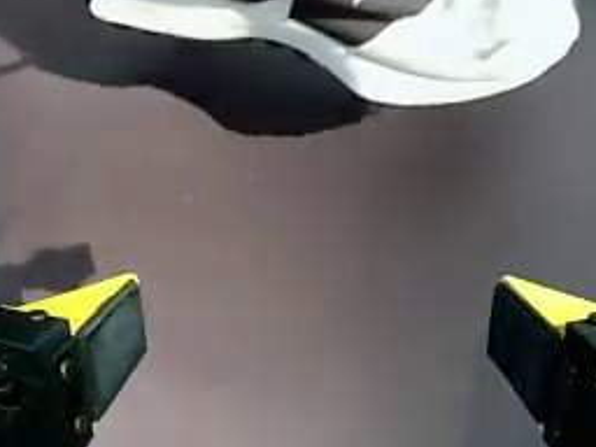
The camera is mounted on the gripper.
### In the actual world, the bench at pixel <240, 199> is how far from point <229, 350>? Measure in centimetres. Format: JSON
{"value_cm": 10.2}

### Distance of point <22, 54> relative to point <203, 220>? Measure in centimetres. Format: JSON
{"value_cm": 19.1}

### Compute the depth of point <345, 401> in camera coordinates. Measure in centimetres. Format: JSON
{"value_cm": 32.2}

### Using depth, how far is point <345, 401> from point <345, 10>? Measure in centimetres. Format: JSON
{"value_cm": 24.8}

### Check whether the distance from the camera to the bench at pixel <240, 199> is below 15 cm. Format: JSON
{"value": false}

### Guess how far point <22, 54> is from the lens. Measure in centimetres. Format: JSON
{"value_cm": 31.8}

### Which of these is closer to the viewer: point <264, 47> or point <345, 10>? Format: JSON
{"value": "point <345, 10>"}

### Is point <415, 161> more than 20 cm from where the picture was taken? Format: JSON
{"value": true}

